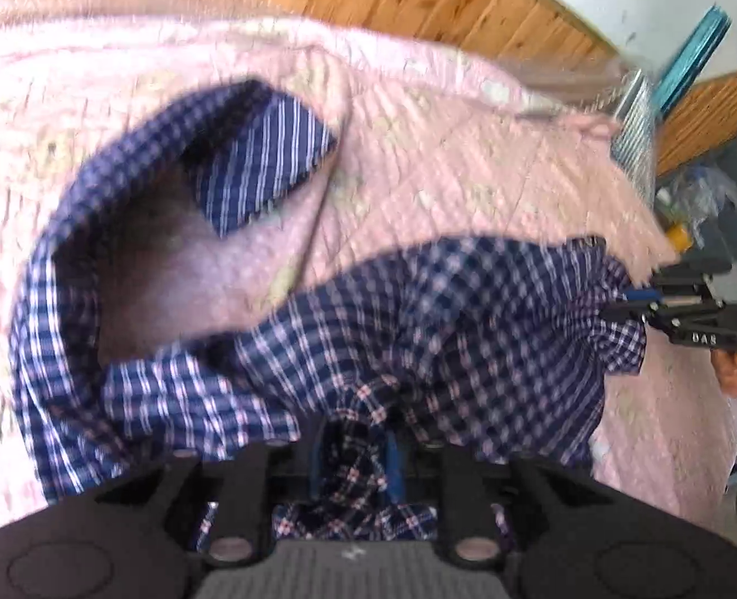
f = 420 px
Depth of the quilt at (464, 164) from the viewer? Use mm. It's about 434 mm away.
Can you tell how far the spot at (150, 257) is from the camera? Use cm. It's 22.3 cm away.
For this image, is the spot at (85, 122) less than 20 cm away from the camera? no
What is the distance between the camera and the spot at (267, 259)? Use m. It's about 0.257 m away.
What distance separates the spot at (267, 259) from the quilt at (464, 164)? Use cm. It's about 27.6 cm.
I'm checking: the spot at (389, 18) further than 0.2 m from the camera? yes
